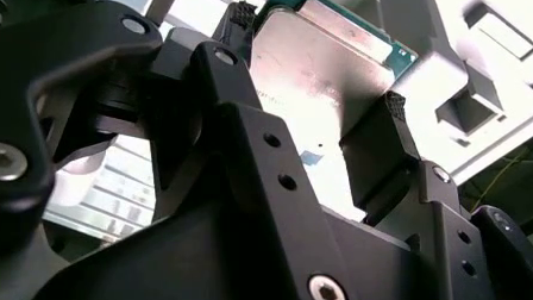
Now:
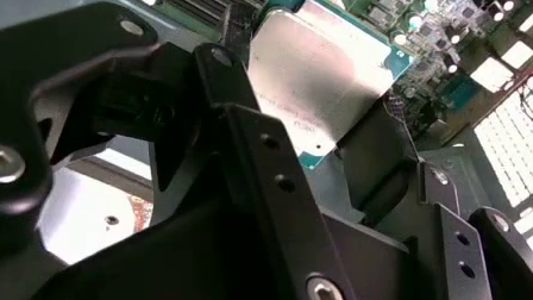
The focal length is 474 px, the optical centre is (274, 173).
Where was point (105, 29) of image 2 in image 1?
on the gripper
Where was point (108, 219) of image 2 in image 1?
out of view
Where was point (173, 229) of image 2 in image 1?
on the gripper
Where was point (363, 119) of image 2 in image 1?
moved
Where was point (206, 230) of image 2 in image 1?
on the gripper
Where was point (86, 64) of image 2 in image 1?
on the gripper
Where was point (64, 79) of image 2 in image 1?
on the gripper
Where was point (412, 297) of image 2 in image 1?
on the gripper
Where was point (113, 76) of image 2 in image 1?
on the gripper
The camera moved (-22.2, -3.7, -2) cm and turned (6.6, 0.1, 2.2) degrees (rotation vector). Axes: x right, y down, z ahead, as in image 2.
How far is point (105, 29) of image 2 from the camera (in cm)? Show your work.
Match in image 1: it moves with the camera, so can't triangulate
Estimated depth ≈ 10.0 cm
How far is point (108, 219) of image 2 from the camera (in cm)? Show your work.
Match in image 1: out of view, so can't triangulate
Estimated depth ≈ 44.5 cm
